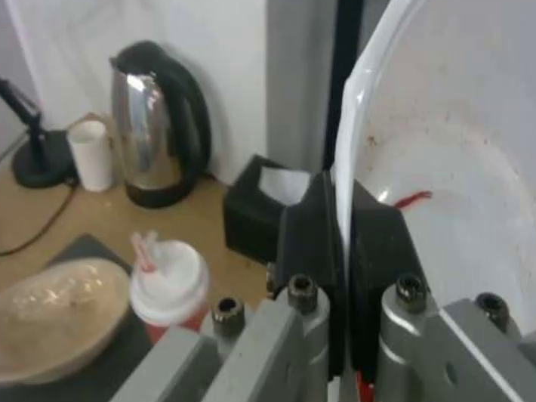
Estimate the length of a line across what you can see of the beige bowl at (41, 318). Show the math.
Physical size ≈ 13.9 cm
Opposite edges: (23, 281), (68, 373)
Size in the image = sqrt((68 - 23)^2 + (373 - 281)^2) = 102 px
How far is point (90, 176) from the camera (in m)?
0.766
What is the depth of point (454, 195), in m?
0.199
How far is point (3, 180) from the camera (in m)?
0.794
